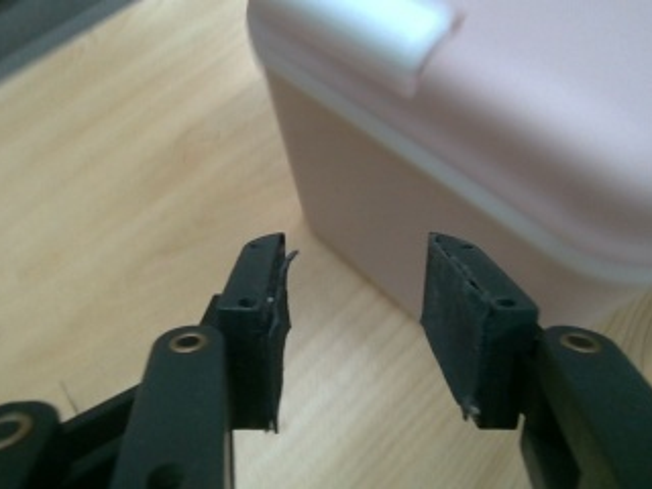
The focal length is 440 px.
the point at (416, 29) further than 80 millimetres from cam yep
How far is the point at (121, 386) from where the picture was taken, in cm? 22.8 centimetres
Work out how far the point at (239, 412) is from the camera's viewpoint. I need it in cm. 7.7 centimetres
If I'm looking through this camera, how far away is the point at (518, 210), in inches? 5.0 inches
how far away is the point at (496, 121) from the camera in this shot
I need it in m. 0.118 metres
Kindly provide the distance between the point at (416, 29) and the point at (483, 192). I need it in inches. 2.0 inches
